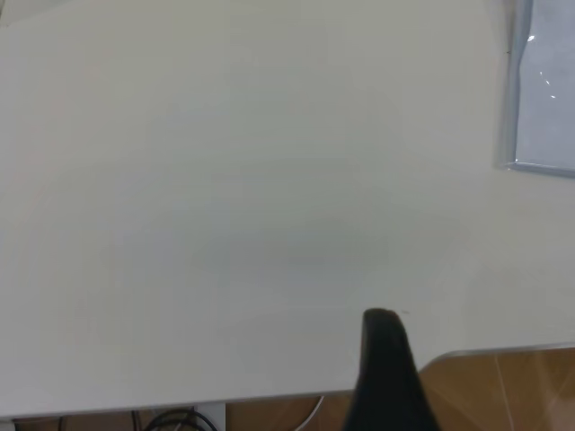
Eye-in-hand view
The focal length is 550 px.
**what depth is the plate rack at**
No plate rack in view, so I can't say.

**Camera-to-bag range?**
roughly 22.1 in

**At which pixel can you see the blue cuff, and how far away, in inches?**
I don't see the blue cuff anywhere in the frame.

